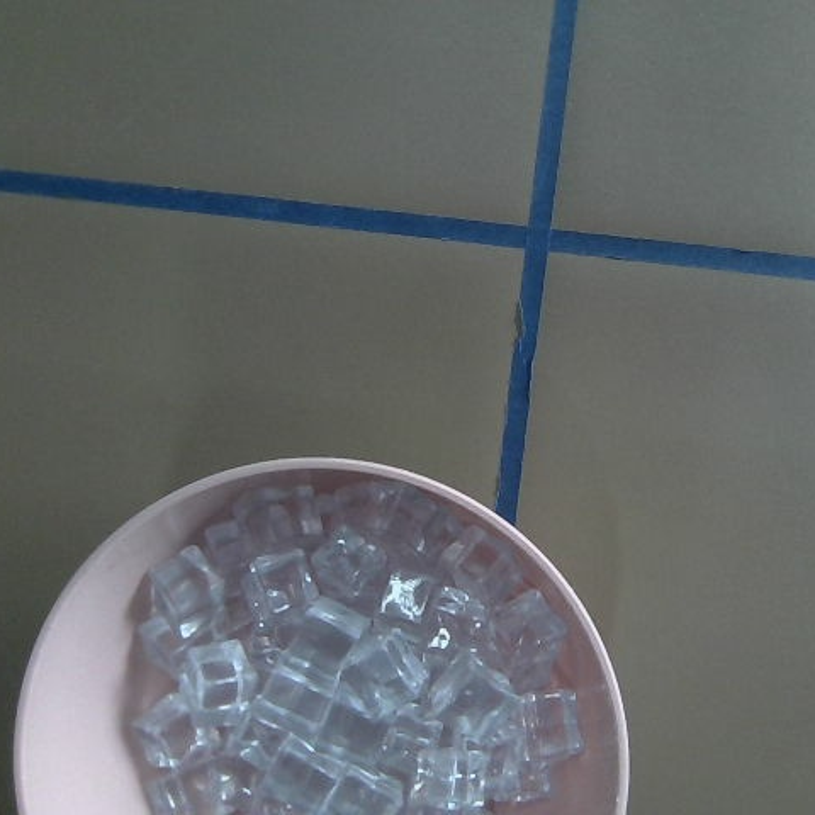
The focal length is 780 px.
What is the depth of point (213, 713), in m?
0.29
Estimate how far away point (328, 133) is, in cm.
35.1
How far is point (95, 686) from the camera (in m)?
0.29
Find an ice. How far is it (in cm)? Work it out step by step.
Location: (189, 590)
Endpoints: (165, 560), (208, 621)
Apparent size = sqrt((208 - 165)**2 + (621 - 560)**2) = 75 px
Actual size ~ 2.8 cm
Distance = focal length * actual size / apparent size = 780 * 2.8 / 75 = 29.1 cm
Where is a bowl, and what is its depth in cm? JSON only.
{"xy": [90, 678], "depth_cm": 28.3}
